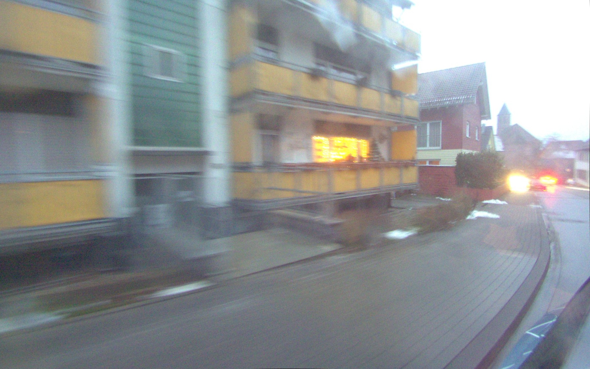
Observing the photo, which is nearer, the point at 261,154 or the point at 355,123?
the point at 261,154

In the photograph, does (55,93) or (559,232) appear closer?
(55,93)

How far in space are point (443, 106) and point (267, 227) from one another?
65.1 feet

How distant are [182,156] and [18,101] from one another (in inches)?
148

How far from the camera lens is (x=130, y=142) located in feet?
25.0

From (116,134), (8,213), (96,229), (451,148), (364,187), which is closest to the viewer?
(8,213)

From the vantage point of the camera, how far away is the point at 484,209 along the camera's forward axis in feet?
44.5

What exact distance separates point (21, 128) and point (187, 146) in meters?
3.48

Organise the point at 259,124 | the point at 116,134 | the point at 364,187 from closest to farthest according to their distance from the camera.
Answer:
the point at 116,134 < the point at 259,124 < the point at 364,187

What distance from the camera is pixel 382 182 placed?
39.5 feet

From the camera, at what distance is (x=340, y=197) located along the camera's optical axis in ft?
34.7

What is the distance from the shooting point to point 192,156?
918 cm

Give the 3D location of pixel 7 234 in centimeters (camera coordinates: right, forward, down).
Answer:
(-469, 505, 84)

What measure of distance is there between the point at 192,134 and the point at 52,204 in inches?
155

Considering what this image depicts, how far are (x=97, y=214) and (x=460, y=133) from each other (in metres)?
22.2

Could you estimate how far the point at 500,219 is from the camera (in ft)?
34.2

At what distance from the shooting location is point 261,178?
822 centimetres

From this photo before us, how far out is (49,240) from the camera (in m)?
6.56

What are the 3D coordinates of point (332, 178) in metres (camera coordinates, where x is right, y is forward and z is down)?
(1.39, 10.15, -0.08)

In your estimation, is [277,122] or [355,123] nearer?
[277,122]

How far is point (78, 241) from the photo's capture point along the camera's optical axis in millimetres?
6981

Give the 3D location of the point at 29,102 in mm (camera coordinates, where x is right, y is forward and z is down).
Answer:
(-5382, 6264, -1543)

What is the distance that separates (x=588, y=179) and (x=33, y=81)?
70.5 meters
